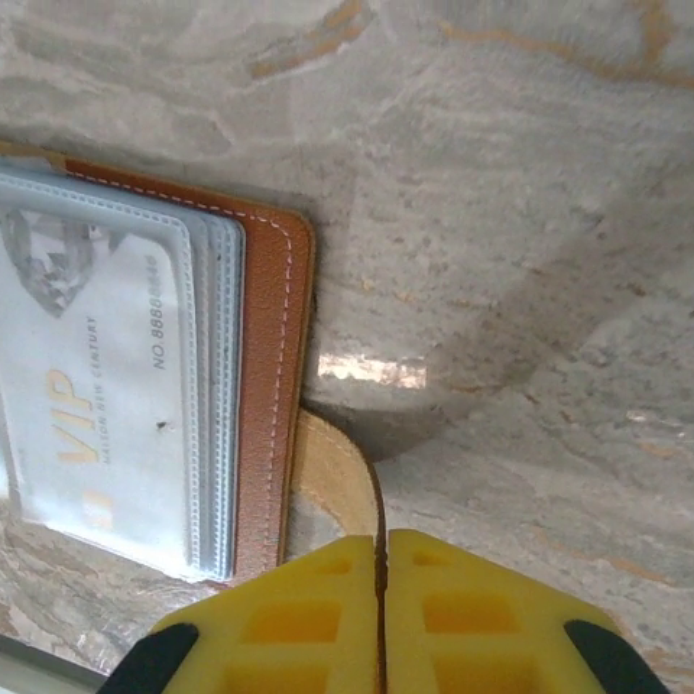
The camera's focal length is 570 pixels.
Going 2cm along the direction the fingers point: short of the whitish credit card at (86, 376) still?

yes

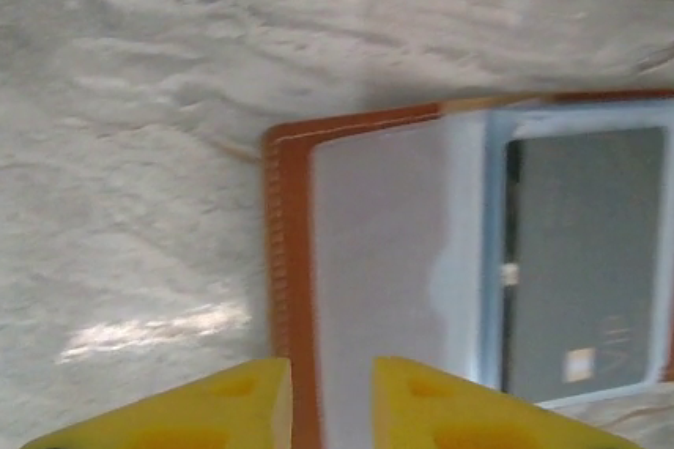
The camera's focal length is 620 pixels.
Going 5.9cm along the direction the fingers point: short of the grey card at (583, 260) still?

yes

